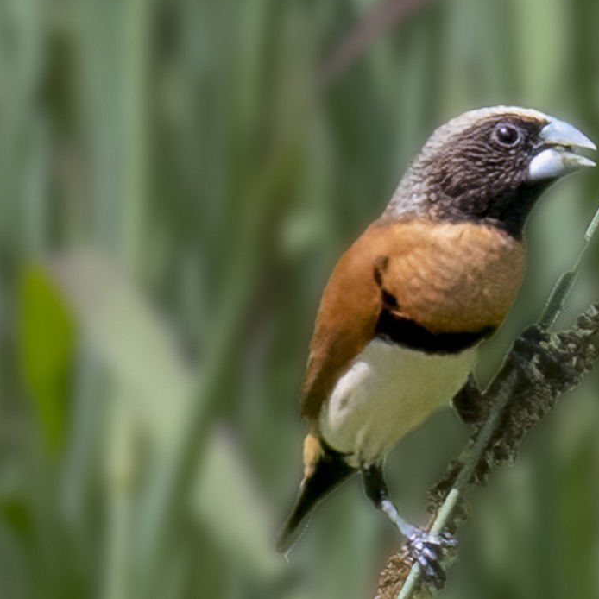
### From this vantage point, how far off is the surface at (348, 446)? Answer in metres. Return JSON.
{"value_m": 0.479}

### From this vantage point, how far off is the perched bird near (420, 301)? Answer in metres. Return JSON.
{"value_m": 0.467}

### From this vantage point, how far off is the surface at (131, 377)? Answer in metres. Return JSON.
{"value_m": 0.659}

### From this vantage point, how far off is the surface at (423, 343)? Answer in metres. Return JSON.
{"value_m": 0.469}

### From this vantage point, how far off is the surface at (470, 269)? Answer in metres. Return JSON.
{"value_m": 0.462}

